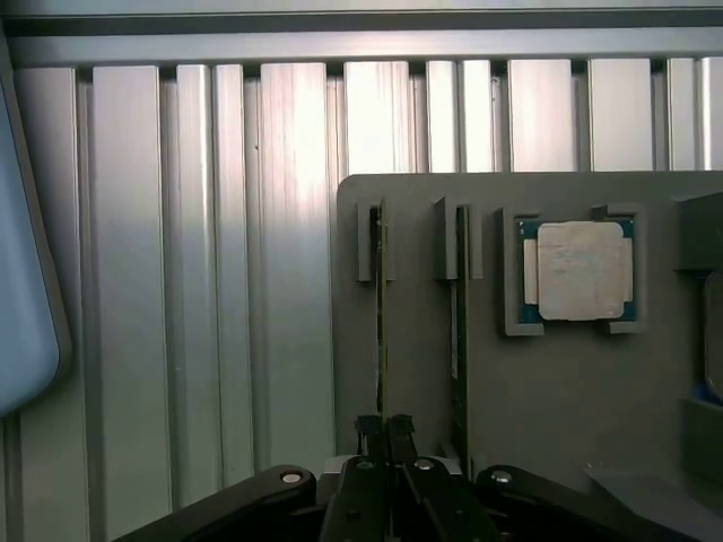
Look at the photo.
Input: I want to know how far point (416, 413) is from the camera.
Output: 20.5cm
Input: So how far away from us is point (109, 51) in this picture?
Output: 21.1cm
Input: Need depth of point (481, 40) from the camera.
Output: 21.5cm
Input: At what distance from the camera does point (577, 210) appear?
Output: 20.7cm
